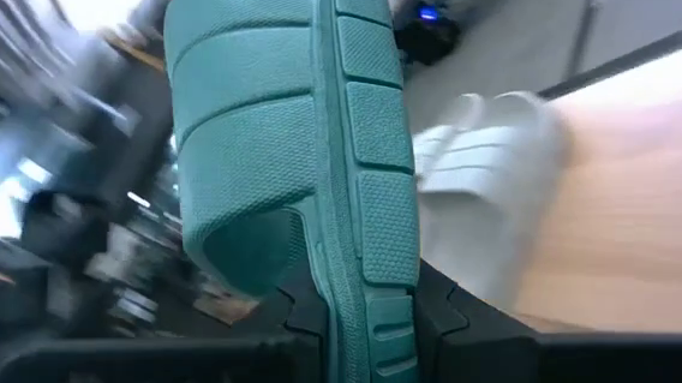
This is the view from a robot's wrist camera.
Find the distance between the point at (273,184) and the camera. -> approx. 8.2cm
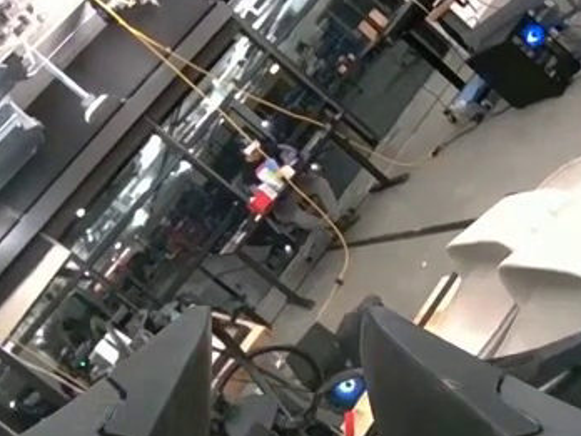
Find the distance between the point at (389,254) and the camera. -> approx. 379.0cm
